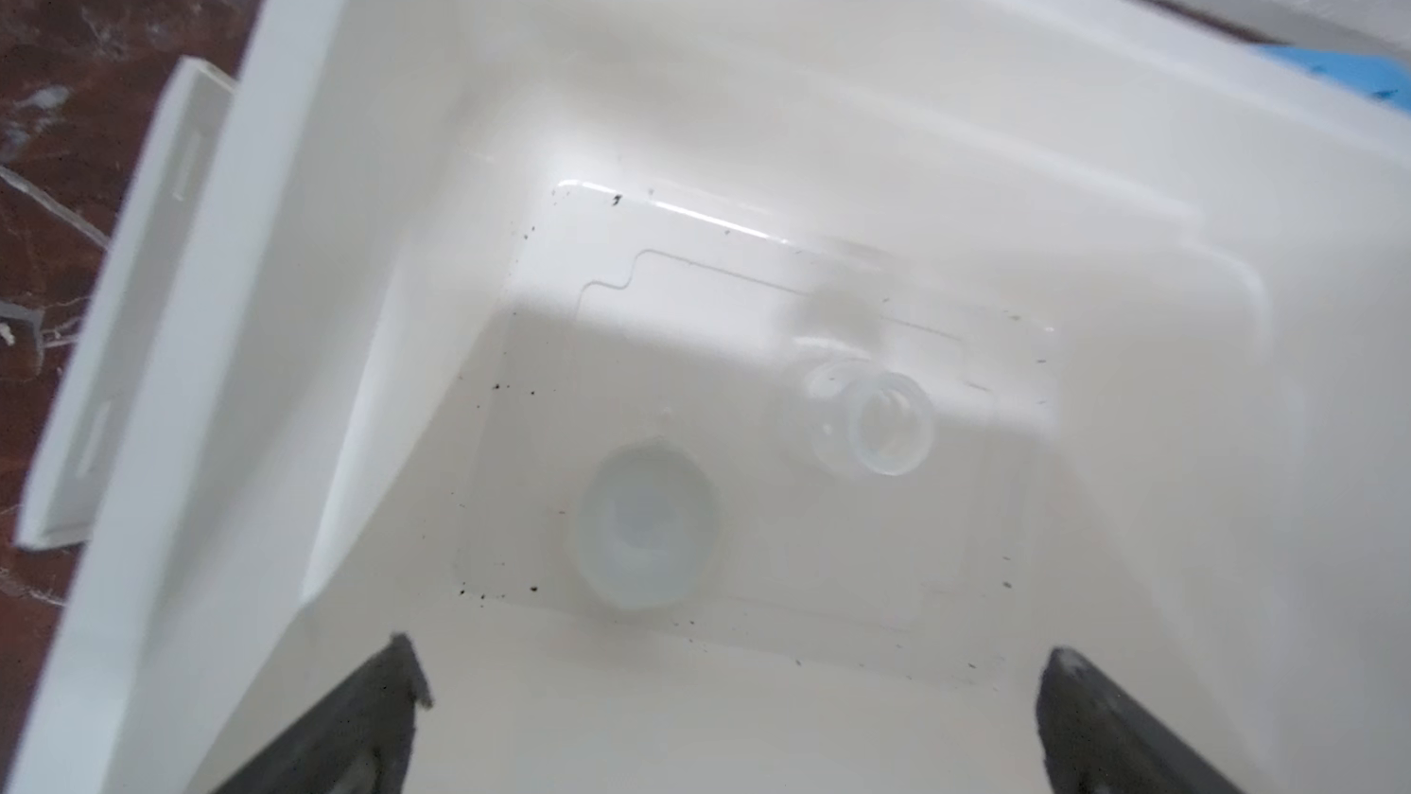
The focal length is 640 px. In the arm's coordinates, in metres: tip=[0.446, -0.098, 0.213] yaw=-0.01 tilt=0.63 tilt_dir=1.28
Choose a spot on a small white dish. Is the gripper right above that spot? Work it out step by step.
Small white dish: at (645, 538)
Spot straight below the gripper: (634, 513)
Gap right in the picture: about 0.005 m
Gap up in the picture: about -0.009 m
Picture right, in the arm's axes = (cos(yaw), sin(yaw)) = (cos(-0.01), sin(-0.01)) = (1.000, -0.010)
Picture up, in the arm's axes = (-sin(yaw), cos(yaw)) = (0.010, 1.000)
Move = gap right * picture right + gap up * picture up = 0.005 * (1.000, -0.010) + (-0.009) * (0.010, 1.000) = (0.005, -0.009) m
New position = tip + move = (0.446, -0.098) + (0.005, -0.009) = (0.451, -0.107) m
Length of the move = sqrt(0.005^2 + (-0.009)^2) = 0.010 m
Lined up (within 0.02 m)? 0.010 < 0.02, so yes
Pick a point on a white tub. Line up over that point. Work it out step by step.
White tub: at (290, 154)
Spot straight below the gripper: (634, 513)
Gap right in the picture: about -0.076 m
Gap up in the picture: about 0.084 m
Picture right, in the arm's axes = (cos(yaw), sin(yaw)) = (cos(-0.01), sin(-0.01)) = (1.000, -0.010)
Picture up, in the arm's axes = (-sin(yaw), cos(yaw)) = (0.010, 1.000)
Move = gap right * picture right + gap up * picture up = -0.076 * (1.000, -0.010) + 0.084 * (0.010, 1.000) = (-0.075, 0.085) m
New position = tip + move = (0.446, -0.098) + (-0.075, 0.085) = (0.371, -0.013) m
Length of the move = sqrt((-0.075)^2 + 0.085^2) = 0.113 m
Lined up before moving (within 0.02 m)? 0.113 >= 0.02, so no
